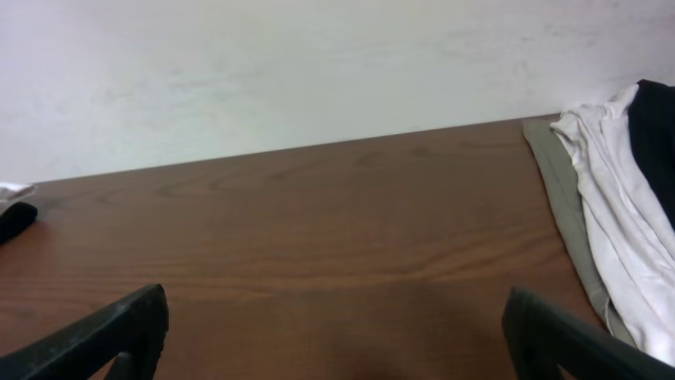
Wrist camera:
**how far r the fingers from the white cloth seen at (631, 235)
Reply in plain English.**
approx 12.5 inches

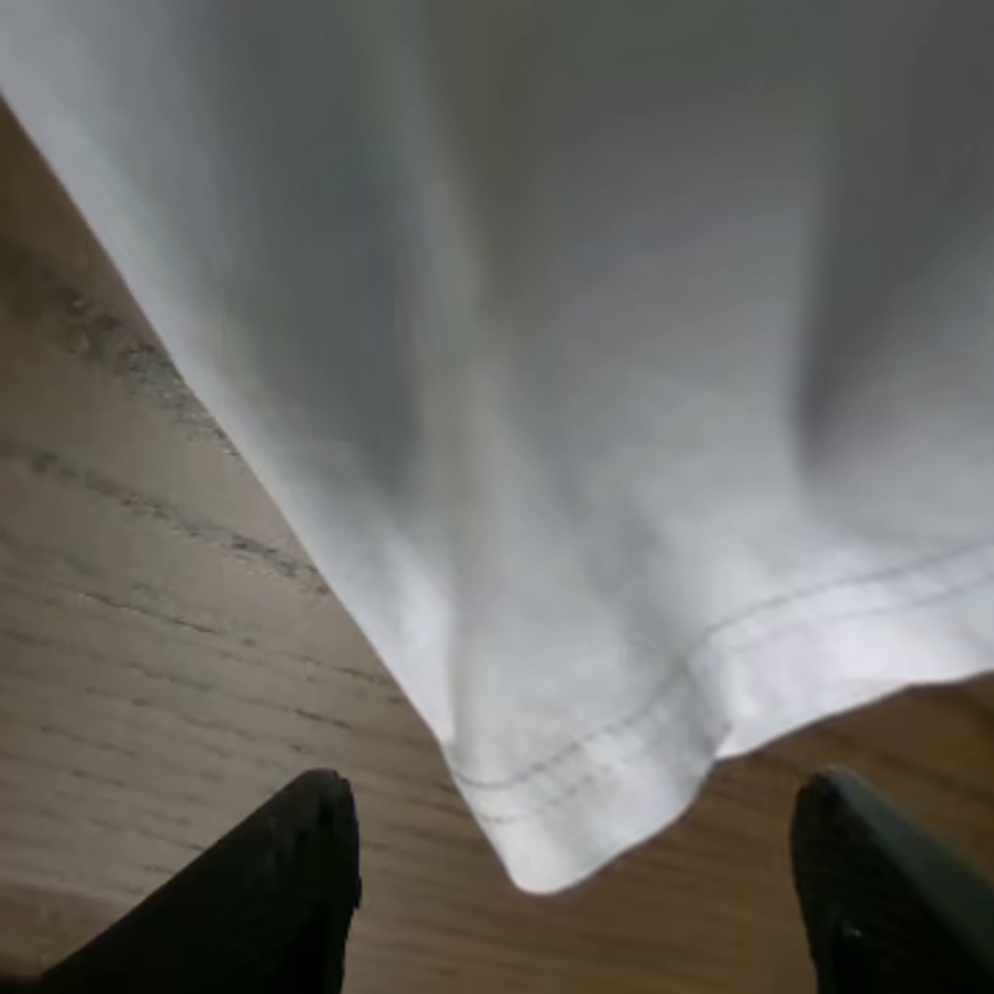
**how far r the fingers from the white cloth seen at (766, 340)
Reply in plain English.**
approx 2.4 inches

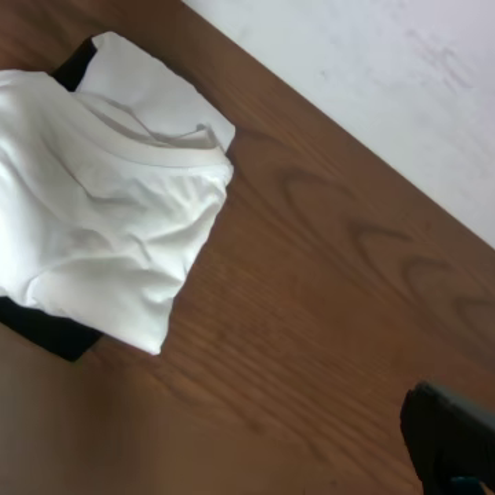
**how far r the fingers from the white cloth seen at (92, 200)
Reply in plain English.**
approx 9.9 inches

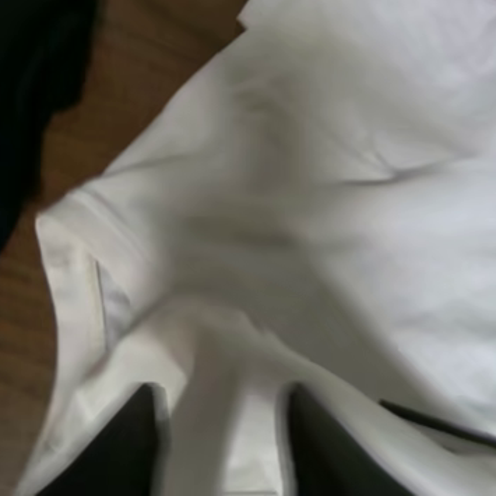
**how far r the fingers from the white cloth seen at (345, 193)
Reply in plain English.**
approx 6.9 inches

